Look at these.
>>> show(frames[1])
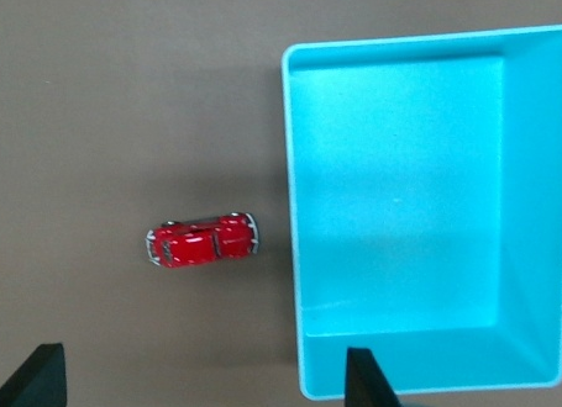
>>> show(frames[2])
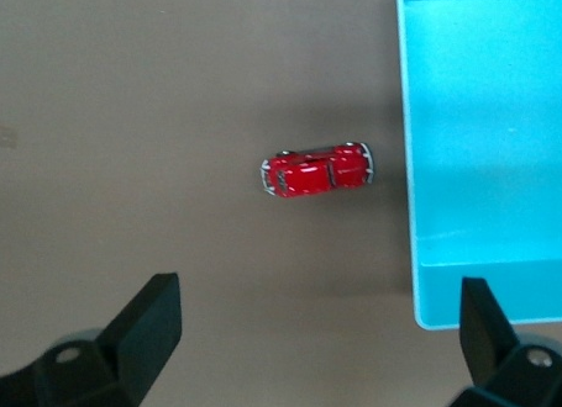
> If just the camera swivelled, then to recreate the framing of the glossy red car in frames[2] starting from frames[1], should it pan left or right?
left
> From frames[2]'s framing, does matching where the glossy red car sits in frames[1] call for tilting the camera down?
no
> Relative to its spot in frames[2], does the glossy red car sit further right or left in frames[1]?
left
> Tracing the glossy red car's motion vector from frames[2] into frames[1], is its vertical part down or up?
down
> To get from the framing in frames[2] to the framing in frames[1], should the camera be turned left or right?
right
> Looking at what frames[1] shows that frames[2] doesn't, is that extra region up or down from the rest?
up
